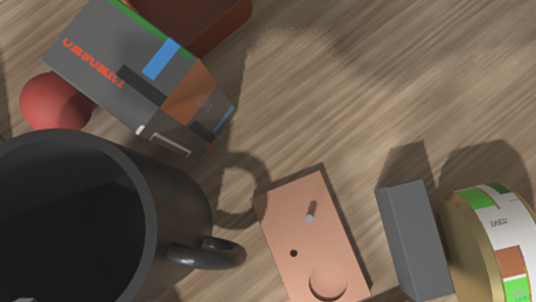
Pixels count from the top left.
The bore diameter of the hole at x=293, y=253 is 5mm.
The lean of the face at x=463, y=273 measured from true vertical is 0 degrees.
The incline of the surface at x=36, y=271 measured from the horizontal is 89 degrees.
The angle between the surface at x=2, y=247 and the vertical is 0 degrees.
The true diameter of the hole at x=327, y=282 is 26mm.
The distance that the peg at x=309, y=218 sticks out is 17mm.
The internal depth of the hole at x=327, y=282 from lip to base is 5mm.
